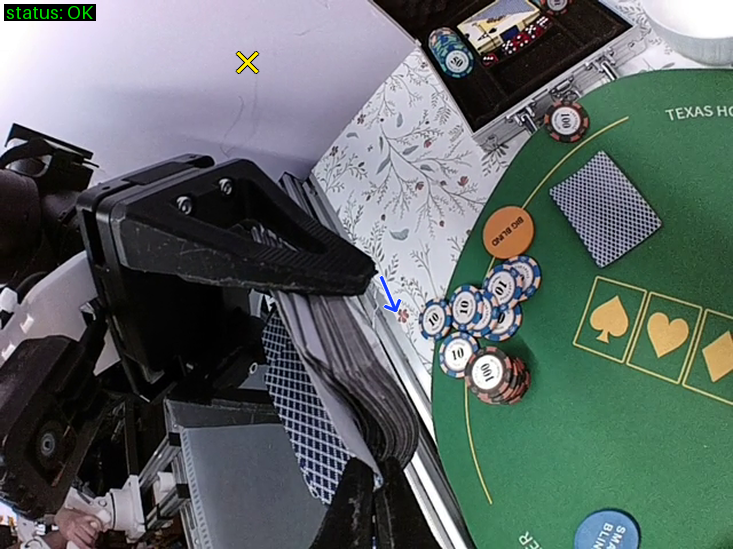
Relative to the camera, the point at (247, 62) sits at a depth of 50.1 centimetres.
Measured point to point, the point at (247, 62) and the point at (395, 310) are 41.9 centimetres apart.
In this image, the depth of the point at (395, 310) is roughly 39.5 centimetres.
